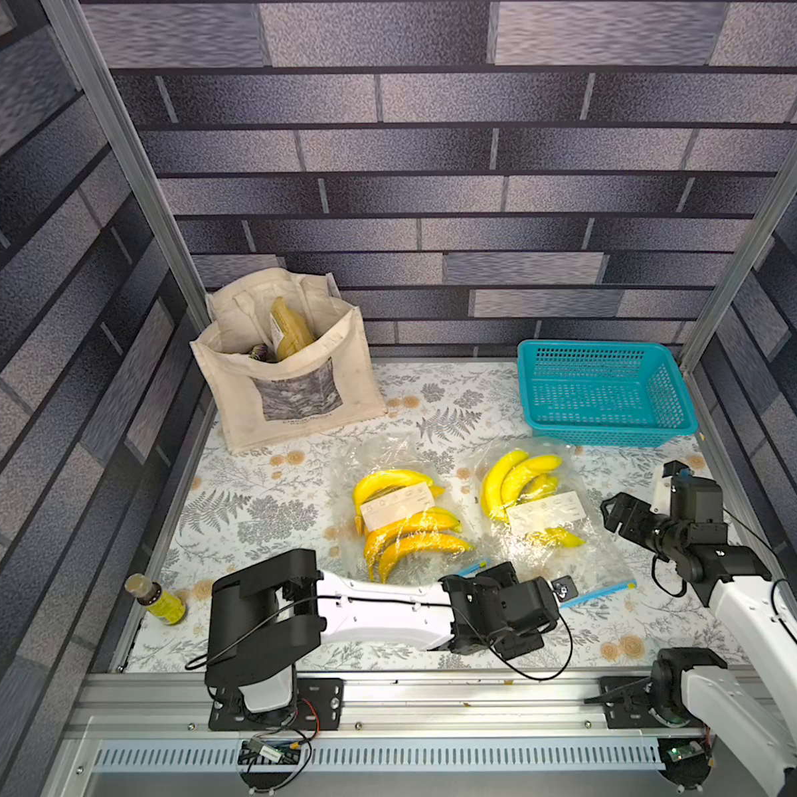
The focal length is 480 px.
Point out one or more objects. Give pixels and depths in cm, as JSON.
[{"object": "teal plastic basket", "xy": [576, 392], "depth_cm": 117.3}, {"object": "yellow item in tote", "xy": [298, 335], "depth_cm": 95.2}, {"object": "beige canvas tote bag", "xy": [332, 382], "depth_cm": 98.4}]
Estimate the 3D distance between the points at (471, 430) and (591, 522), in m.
0.321
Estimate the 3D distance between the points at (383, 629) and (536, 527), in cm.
45.8
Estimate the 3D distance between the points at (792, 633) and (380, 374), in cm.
92.9
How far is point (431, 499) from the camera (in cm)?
91.5
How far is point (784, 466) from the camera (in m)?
0.930
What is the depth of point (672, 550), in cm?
68.0
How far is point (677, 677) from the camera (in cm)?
65.3
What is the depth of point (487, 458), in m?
0.967
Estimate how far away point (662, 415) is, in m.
1.077
